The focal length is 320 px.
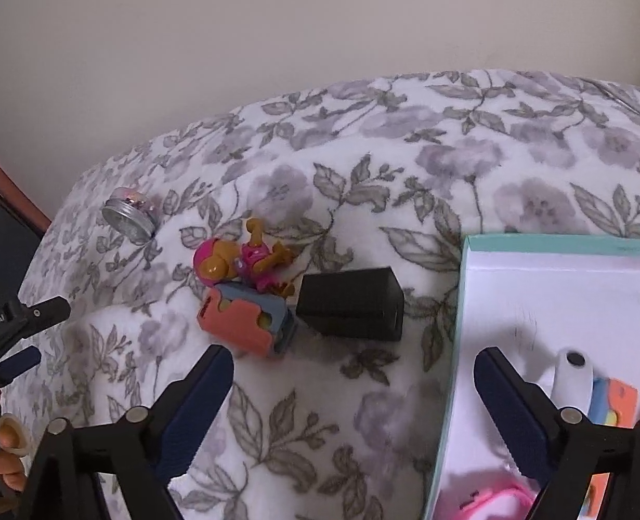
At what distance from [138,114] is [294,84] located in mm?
322

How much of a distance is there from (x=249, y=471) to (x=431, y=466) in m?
0.11

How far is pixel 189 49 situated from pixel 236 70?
0.09 metres

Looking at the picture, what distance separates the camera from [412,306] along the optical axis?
187 millimetres

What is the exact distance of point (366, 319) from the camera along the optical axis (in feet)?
0.51

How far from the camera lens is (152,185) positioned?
40.6 centimetres

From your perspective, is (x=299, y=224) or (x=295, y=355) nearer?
(x=295, y=355)

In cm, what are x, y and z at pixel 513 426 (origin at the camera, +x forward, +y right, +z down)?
(7.1, 5.5, 4.9)

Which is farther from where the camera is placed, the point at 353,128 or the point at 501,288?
the point at 353,128

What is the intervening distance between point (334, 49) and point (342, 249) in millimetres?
267

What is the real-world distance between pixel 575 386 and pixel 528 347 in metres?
0.06

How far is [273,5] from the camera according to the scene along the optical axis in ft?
0.96

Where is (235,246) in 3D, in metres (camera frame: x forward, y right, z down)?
(0.237, -0.064, -0.010)

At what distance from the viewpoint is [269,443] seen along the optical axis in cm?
17.4

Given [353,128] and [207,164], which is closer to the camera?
[353,128]

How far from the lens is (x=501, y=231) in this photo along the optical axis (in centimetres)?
18.7

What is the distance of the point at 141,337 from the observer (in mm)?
262

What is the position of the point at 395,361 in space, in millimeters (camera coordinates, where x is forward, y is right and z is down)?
(174, 43, 59)

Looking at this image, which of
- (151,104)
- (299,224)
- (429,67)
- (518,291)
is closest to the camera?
(518,291)

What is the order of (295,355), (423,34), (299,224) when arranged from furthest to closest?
(423,34)
(299,224)
(295,355)

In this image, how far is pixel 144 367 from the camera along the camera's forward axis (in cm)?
24.2

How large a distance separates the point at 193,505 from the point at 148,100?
1.880 feet

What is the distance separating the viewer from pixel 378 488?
0.14 metres
